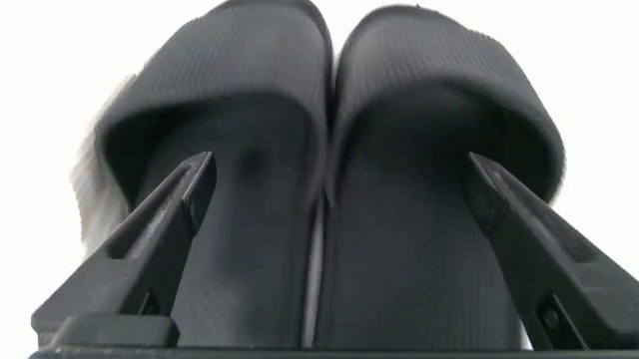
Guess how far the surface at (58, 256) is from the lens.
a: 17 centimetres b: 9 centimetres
a: 17 centimetres
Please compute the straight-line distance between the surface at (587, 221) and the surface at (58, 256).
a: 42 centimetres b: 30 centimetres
b: 30 centimetres
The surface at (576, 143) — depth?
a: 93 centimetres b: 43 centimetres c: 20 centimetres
c: 20 centimetres
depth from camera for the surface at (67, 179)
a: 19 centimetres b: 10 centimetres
a: 19 centimetres
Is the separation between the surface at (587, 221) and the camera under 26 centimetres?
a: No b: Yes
b: Yes
